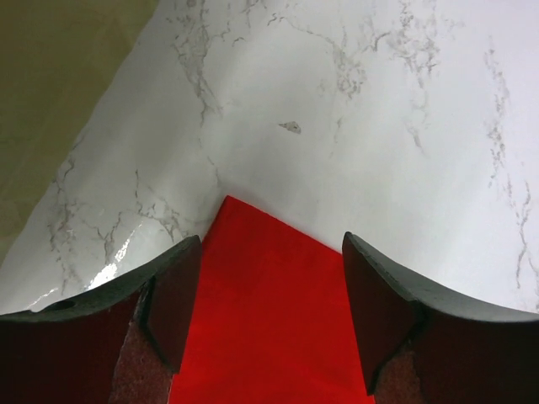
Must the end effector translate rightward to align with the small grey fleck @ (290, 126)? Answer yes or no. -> Yes
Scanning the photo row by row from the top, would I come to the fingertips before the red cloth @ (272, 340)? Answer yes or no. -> Yes
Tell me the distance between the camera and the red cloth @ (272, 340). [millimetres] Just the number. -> 182
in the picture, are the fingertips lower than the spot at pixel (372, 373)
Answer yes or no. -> No
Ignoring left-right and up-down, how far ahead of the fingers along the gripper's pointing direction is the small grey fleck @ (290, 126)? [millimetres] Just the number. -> 63
